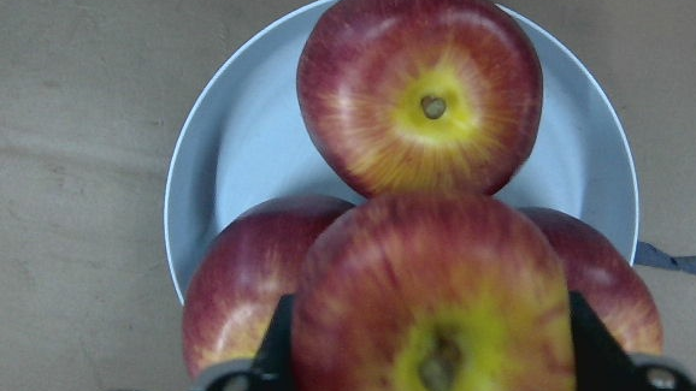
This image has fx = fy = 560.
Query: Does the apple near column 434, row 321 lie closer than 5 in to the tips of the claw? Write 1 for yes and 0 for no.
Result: 1
